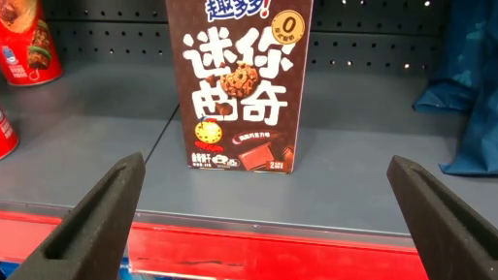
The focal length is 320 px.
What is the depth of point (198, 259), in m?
0.245
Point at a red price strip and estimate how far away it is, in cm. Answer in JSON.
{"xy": [257, 257], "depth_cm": 23.7}
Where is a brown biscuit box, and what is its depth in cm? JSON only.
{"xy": [240, 82], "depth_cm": 23.7}
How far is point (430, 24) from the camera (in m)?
0.425
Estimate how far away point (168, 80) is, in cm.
42.6
